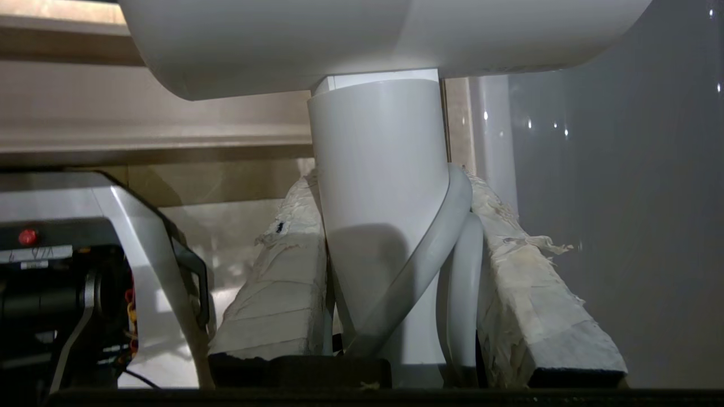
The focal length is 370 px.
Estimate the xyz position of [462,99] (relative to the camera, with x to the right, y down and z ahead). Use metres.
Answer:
(0.165, -0.170, 0.601)

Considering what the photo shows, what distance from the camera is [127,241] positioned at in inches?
27.52

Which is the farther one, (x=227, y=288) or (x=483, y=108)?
(x=227, y=288)

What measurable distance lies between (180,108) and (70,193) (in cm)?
24.8

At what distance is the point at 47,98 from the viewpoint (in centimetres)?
63.2

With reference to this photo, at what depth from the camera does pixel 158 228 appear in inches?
29.04

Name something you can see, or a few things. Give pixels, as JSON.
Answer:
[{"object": "hair dryer", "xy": [376, 163]}]

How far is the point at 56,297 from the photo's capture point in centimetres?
68.5

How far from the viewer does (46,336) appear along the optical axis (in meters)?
0.68

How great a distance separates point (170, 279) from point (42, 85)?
16.00 inches

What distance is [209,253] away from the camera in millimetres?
958

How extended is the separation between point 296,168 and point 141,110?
428 millimetres

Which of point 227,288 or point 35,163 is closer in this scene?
point 35,163

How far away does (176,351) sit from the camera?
70.9 cm

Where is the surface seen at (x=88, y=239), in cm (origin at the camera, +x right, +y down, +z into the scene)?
(-50.5, 6.7, 67.0)

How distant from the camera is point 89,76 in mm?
655

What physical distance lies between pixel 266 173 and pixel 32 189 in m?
0.49
